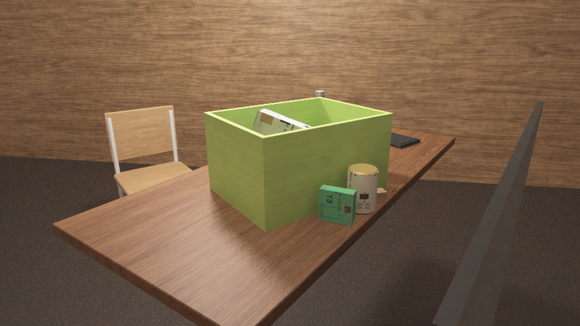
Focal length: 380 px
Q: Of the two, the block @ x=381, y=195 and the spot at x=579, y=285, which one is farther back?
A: the spot at x=579, y=285
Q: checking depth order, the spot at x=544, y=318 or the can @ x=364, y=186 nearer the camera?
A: the can @ x=364, y=186
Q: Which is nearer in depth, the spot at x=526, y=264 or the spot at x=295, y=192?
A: the spot at x=295, y=192
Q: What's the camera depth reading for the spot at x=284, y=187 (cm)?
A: 83.8 centimeters
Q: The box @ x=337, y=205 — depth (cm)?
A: 86.4 centimeters
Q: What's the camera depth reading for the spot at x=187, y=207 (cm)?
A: 96.0 centimeters
